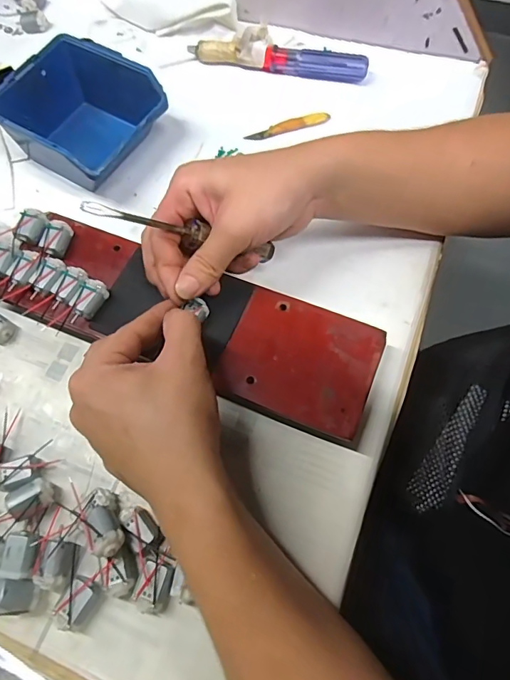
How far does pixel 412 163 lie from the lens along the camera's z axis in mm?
312

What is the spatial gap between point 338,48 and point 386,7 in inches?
2.26

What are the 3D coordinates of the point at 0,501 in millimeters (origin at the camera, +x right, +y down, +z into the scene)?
(-175, 111, 295)

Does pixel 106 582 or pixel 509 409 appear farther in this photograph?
pixel 509 409

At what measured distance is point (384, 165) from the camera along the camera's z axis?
0.304 metres

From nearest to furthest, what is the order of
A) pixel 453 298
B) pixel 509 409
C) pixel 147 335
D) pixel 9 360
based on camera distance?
pixel 147 335
pixel 9 360
pixel 509 409
pixel 453 298

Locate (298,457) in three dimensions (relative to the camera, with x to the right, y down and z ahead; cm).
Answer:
(2.9, 8.1, 30.7)

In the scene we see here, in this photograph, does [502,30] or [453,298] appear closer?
[453,298]

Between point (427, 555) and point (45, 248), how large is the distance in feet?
1.282

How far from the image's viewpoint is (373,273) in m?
0.364

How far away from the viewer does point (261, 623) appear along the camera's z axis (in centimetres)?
20.1

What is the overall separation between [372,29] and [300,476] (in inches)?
17.37

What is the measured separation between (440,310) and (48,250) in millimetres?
1154

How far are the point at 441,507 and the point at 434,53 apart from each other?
43.1 centimetres

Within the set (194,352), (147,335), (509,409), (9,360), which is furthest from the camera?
(509,409)

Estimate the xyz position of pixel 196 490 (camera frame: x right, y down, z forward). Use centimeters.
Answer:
(-2.9, 7.3, 21.4)

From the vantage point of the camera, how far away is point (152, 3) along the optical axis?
472 mm

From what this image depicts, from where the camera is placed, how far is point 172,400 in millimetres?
229

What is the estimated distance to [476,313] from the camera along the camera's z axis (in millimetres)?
1255

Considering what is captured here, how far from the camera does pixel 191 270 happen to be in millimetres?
291

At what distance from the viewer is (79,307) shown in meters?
0.309

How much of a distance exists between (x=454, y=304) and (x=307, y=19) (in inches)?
38.19

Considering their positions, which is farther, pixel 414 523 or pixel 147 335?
pixel 414 523
